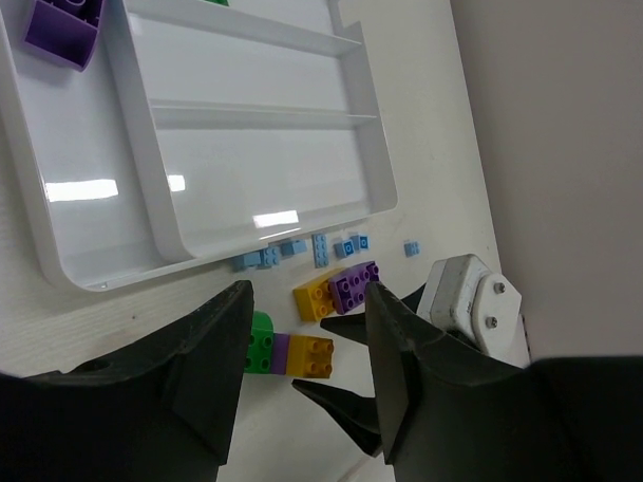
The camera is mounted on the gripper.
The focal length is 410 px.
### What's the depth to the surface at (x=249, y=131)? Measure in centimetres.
35.7

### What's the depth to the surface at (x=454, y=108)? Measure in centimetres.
67.4

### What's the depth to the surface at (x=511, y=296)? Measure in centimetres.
20.7

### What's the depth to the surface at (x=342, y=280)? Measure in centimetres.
36.8

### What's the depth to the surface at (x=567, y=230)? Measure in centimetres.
69.0

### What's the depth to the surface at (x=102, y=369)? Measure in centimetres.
7.2

